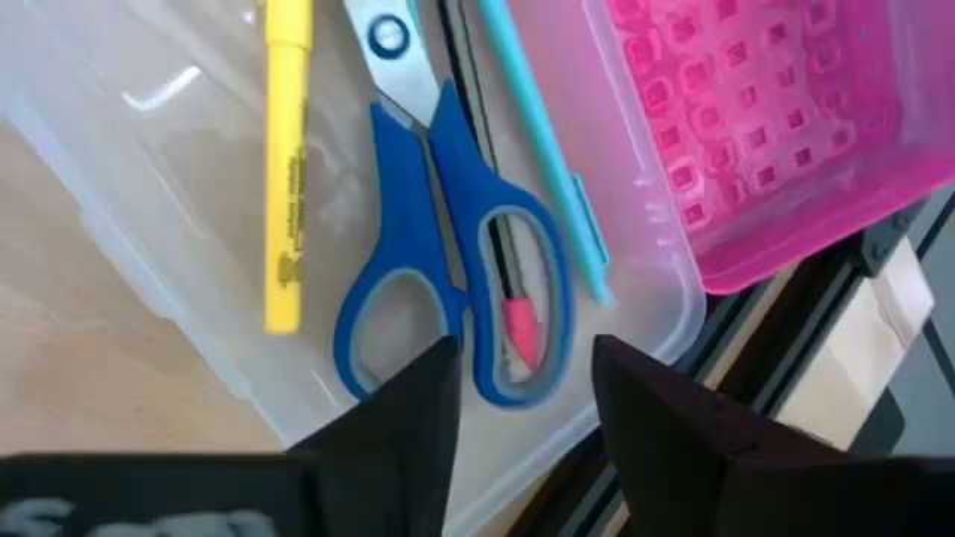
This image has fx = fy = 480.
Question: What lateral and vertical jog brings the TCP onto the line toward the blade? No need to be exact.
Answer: 0.03 m to the left, 0.06 m up

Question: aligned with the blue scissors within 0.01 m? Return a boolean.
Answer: False

